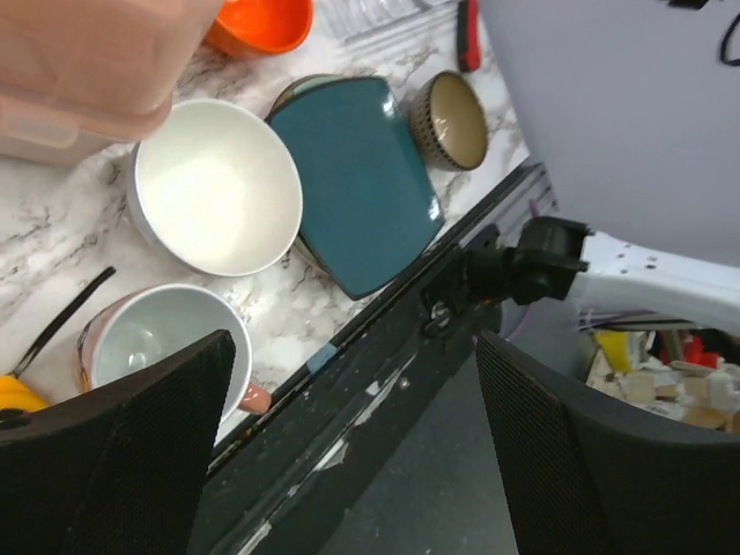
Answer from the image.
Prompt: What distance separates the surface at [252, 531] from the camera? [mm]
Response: 353

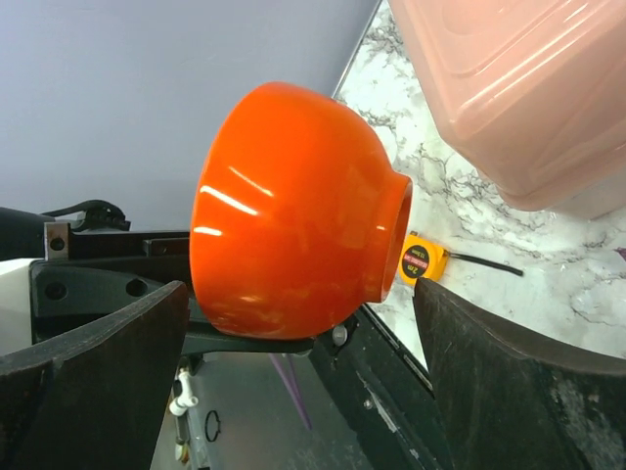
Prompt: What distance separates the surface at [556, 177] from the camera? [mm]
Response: 248

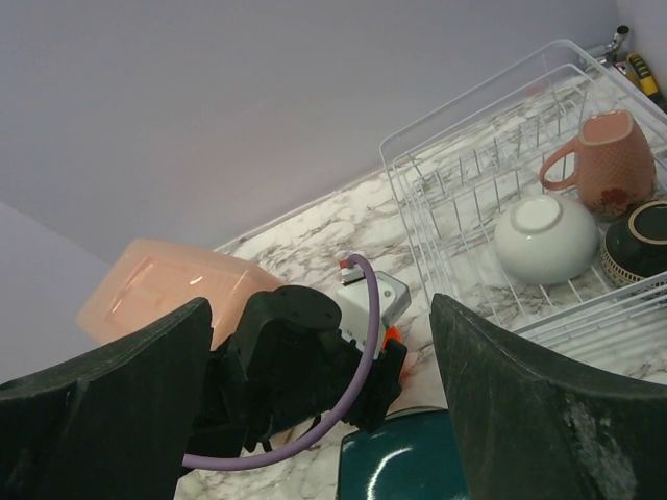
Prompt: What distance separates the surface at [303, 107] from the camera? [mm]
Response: 746

